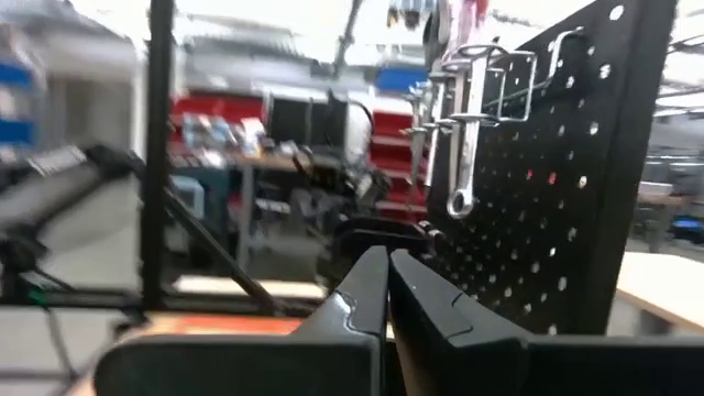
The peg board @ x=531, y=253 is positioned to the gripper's right.
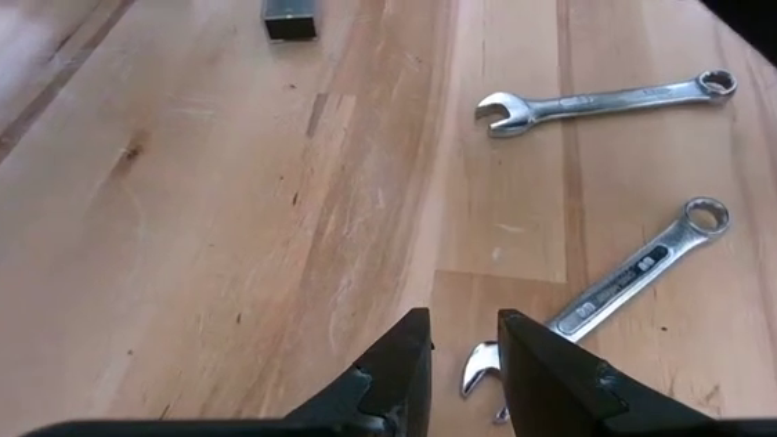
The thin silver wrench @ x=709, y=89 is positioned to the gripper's right.
